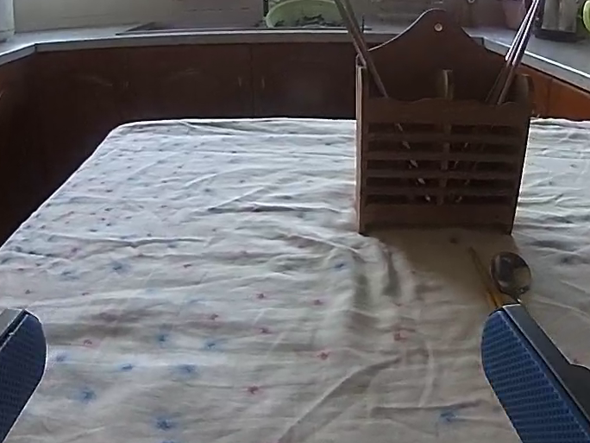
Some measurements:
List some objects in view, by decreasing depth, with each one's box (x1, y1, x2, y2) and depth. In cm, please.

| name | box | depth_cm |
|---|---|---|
| wooden utensil holder | [355, 11, 532, 233] | 42.4 |
| metal spoon | [489, 251, 532, 301] | 34.9 |

